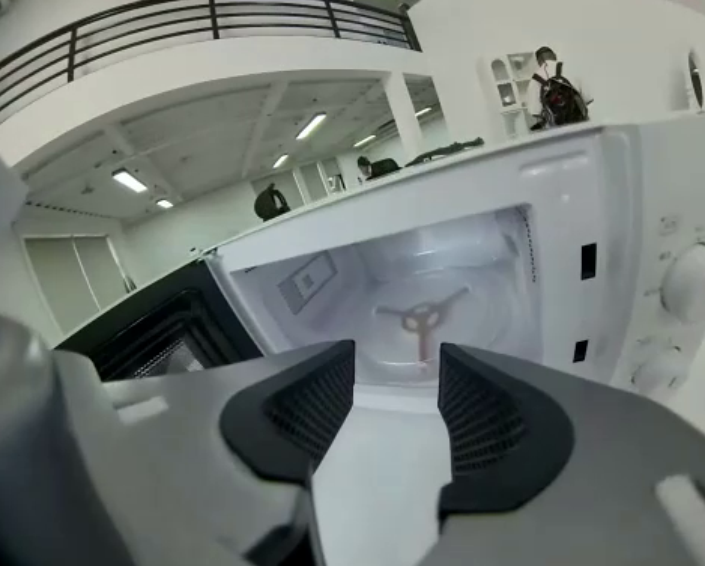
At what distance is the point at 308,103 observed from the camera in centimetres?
288.0

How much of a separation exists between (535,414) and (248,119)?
3.946 meters

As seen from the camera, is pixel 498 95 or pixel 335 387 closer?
pixel 335 387

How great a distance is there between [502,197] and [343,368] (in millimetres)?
115

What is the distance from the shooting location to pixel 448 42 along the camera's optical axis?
191.7 cm

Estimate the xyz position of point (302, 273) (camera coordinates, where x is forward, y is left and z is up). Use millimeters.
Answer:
(377, 81, 15)

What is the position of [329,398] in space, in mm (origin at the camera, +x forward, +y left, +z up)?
(91, 10, -46)

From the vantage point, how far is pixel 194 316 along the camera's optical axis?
0.718ft

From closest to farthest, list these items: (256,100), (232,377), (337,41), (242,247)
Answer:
(232,377) → (242,247) → (337,41) → (256,100)

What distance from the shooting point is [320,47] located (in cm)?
182.1

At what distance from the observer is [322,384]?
8.6 centimetres

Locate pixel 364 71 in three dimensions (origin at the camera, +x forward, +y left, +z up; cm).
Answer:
(218.4, -2.0, 266.1)

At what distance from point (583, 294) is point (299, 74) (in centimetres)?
307.0

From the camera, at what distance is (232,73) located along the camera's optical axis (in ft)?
5.271

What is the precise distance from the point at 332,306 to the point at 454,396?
1.143 feet

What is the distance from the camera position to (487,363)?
0.239ft

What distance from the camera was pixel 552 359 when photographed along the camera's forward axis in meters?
0.141

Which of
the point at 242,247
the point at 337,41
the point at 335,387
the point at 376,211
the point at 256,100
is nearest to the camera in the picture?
the point at 335,387

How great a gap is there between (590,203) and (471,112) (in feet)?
11.547

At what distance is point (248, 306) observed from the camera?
0.257m

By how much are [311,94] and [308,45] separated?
0.887m

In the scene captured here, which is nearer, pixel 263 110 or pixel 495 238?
pixel 495 238

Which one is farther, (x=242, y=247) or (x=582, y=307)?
(x=242, y=247)
